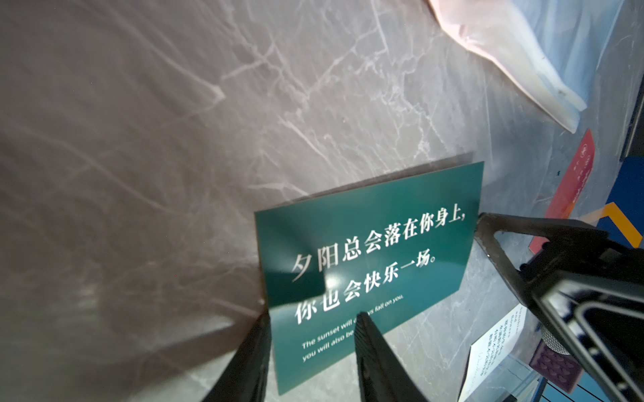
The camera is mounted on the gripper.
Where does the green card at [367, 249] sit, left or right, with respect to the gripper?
right
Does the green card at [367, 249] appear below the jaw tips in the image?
no
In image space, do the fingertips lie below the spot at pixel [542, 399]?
no
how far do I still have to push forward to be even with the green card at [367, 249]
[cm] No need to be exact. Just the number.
3
